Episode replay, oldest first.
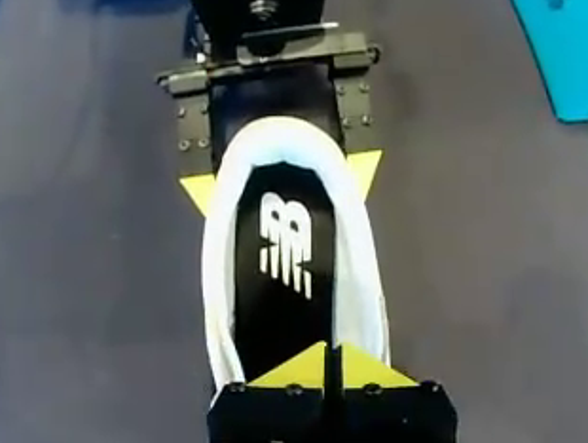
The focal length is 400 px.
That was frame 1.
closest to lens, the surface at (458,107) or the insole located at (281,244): insole located at (281,244)
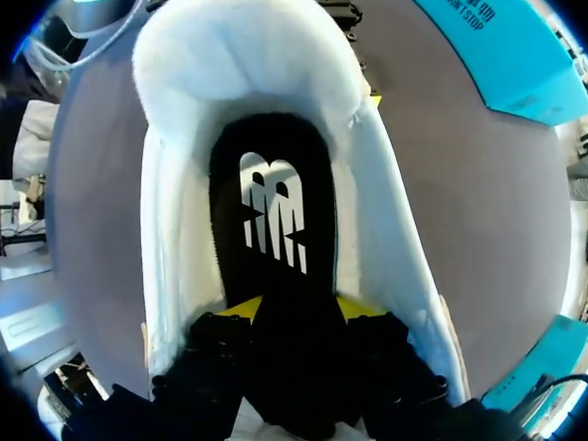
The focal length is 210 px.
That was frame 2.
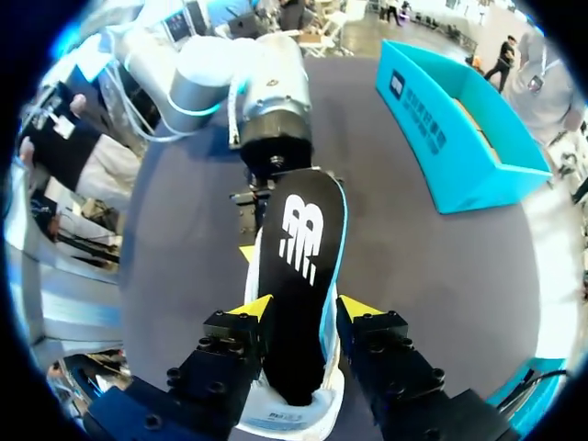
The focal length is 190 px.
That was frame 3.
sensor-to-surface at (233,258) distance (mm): 261
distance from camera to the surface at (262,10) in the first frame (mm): 169
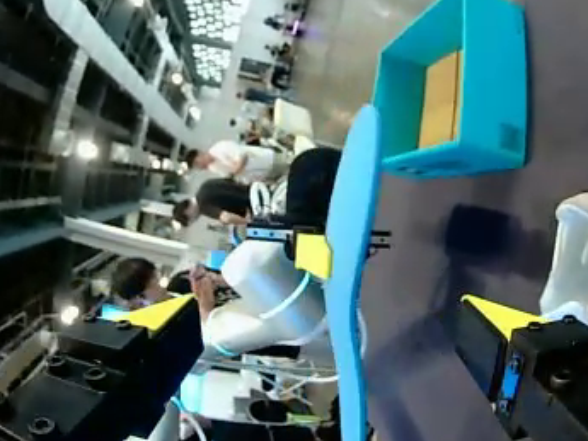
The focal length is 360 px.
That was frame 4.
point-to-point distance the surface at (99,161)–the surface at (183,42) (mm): 3023
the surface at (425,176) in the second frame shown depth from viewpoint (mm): 132
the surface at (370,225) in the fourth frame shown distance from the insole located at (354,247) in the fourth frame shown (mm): 19
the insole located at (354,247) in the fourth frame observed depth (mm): 208
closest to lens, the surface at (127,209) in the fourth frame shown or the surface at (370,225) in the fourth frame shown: surface at (370,225) in the fourth frame shown
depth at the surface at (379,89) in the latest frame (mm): 793
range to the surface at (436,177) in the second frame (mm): 132
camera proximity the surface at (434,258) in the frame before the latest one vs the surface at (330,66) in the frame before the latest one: surface at (434,258) in the frame before the latest one
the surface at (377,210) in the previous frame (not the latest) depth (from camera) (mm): 271
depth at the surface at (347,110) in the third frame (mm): 348
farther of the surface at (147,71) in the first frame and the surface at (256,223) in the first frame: surface at (147,71) in the first frame
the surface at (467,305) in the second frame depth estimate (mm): 131
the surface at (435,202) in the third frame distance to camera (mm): 265
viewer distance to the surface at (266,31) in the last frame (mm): 6412
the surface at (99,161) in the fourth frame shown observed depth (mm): 6457
